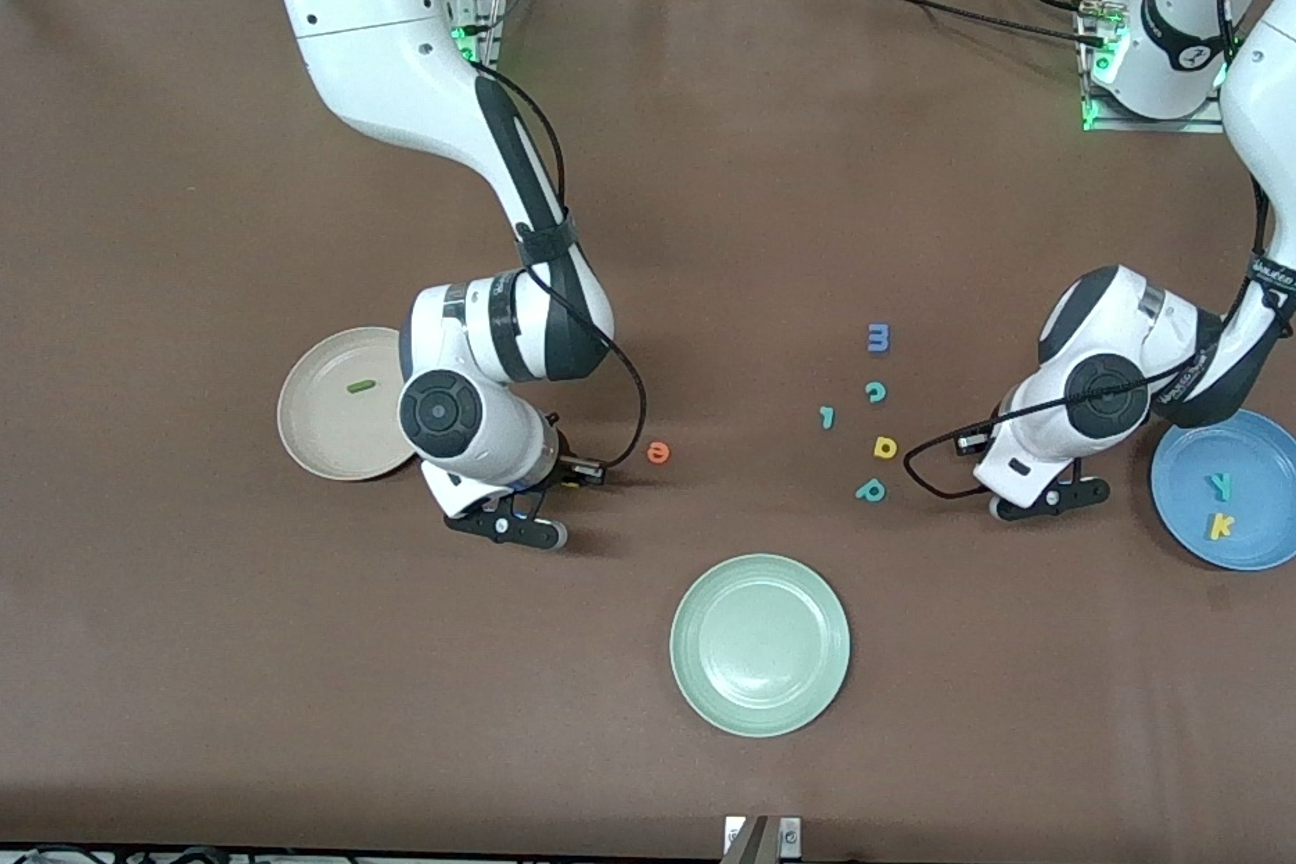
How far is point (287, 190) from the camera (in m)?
1.227
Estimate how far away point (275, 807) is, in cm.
97.3
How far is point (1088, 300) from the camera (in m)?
0.786
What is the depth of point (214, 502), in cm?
108.6
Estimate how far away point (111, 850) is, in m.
0.963
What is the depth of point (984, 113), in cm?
126.4
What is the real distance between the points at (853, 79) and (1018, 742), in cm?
89.4
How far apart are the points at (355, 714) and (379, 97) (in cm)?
67.9
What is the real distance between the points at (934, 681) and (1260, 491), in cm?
45.6
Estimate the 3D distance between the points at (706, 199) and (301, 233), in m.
0.541
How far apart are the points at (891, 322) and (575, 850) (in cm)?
71.7
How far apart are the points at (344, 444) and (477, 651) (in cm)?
30.8
